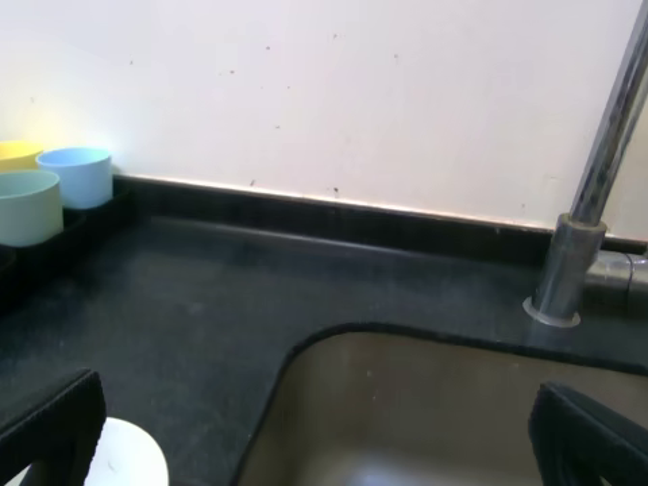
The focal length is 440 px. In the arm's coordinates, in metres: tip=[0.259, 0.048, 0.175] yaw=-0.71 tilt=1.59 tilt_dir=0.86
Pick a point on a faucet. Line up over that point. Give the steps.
Faucet: pixel (594, 177)
Where the gripper would land: below the image
Gap right in the image ≈ 0.205 m
Gap up in the image ≈ 0.253 m
Image right, in the arm's axes = (cos(yaw), sin(yaw)) = (cos(-0.71), sin(-0.71)) = (0.758, -0.652)
Image up, in the arm's axes = (-sin(yaw), cos(yaw)) = (0.652, 0.758)
Move = gap right * image right + gap up * image up = 0.205 * (0.758, -0.652) + 0.253 * (0.652, 0.758) = (0.320, 0.058) m
New position = tip + move = (0.259, 0.048) + (0.320, 0.058) = (0.579, 0.106) m
Length of the move = sqrt(0.320^2 + 0.058^2) = 0.325 m
Lined up already (within 0.02 m)? 0.325 >= 0.02, so no
